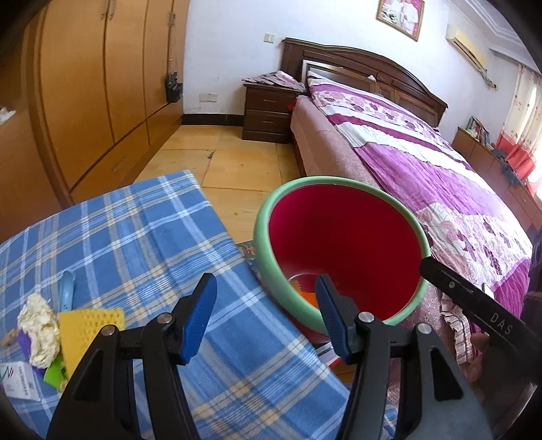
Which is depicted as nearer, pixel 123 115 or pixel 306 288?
pixel 306 288

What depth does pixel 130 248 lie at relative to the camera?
0.714 ft

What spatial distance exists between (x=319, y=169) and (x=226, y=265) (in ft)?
2.76

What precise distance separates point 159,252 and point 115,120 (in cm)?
101.0

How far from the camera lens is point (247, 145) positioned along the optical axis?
1.66m

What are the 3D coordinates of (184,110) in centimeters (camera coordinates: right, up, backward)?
(-84.8, 115.6, -176.7)

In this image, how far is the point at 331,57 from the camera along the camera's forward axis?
1.39 m

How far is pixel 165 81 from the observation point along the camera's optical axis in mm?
1172

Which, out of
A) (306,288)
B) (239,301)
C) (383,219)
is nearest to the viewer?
(239,301)

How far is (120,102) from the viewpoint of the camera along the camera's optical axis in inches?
29.38

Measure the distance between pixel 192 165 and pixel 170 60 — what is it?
0.93 meters

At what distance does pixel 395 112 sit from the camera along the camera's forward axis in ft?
4.75

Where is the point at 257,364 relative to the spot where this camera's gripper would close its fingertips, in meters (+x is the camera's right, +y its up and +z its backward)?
(-0.010, -0.090, -0.024)

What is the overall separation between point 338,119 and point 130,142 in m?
1.22

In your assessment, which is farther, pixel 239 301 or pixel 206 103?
pixel 206 103

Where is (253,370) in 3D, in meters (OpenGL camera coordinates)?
(-0.013, -0.129, -0.151)

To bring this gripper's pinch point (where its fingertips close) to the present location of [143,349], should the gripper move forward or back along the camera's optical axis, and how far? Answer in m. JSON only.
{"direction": "back", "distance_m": 0.077}

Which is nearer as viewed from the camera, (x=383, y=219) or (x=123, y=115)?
(x=383, y=219)

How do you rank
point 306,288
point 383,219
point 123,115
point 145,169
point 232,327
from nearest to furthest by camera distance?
point 232,327 < point 383,219 < point 306,288 < point 123,115 < point 145,169

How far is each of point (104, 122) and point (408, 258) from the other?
1196mm

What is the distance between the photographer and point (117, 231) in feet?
0.76

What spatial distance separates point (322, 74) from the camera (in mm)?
1464

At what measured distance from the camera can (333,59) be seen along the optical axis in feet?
4.60

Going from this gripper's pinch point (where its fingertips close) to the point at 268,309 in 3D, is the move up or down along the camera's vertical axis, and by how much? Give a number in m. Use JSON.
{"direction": "down", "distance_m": 0.051}

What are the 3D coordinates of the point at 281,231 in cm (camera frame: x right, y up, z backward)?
(2.0, -1.1, -32.5)

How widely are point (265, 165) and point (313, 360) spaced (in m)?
1.43

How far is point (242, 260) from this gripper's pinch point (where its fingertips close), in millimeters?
107
